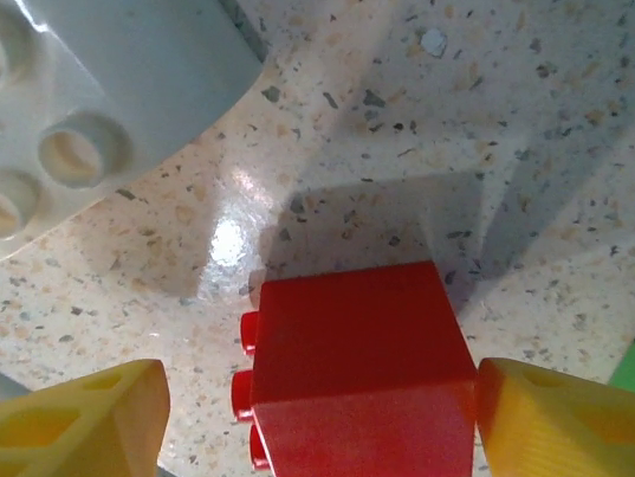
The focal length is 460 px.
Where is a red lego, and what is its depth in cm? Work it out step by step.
Location: (357, 400)
Endpoints: (232, 395), (474, 368)
Apparent span = √((474 - 232)² + (395 - 368)²) = 244 px
Physical span ≈ 4.4 cm
Distance from the camera = focal length × physical span / apparent span = 460 × 4.4 / 244 = 8.3 cm
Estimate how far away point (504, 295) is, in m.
0.11
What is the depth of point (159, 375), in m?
0.09
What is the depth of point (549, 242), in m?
0.10
